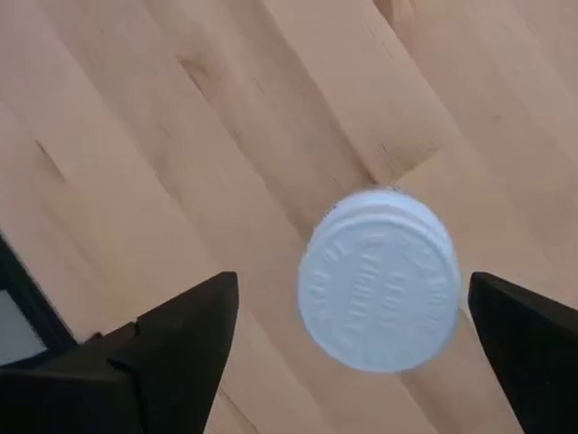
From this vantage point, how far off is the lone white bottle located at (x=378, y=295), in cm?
9.5 centimeters
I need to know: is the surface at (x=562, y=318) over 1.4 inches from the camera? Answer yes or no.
yes
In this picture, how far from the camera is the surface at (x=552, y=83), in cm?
16.3 centimeters
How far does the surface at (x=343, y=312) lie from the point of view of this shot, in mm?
97 millimeters
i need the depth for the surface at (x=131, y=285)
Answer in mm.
226 millimeters
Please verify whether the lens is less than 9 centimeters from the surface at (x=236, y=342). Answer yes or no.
no
